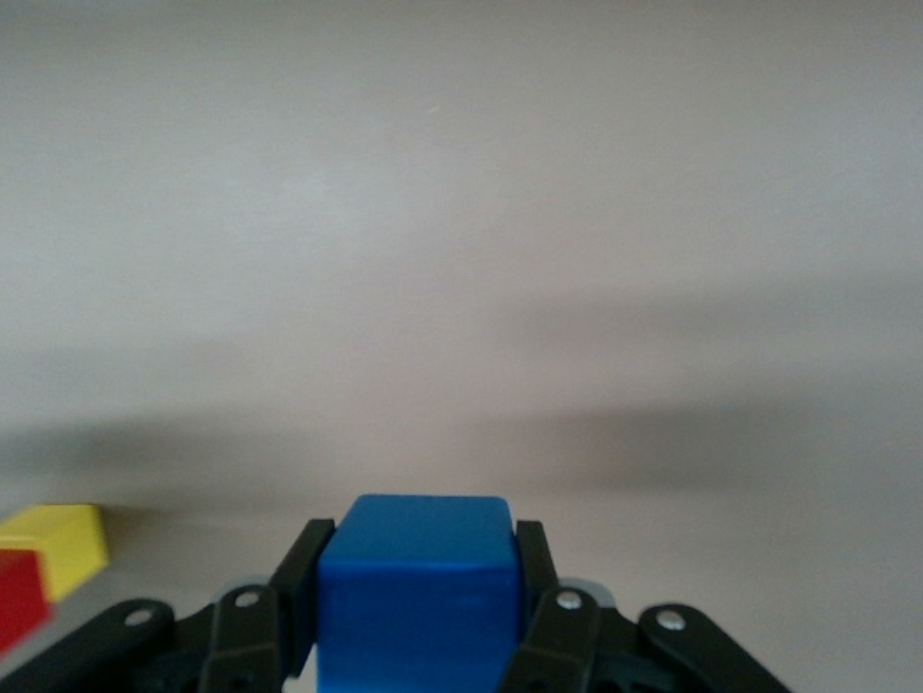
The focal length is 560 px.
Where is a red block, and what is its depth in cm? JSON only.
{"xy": [23, 609], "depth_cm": 34.8}
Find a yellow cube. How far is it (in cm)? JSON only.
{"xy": [65, 537], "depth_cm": 38.3}
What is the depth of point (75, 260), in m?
0.37
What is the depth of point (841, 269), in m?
0.33
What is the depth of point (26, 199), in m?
0.37
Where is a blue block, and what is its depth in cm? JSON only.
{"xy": [418, 571], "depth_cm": 12.9}
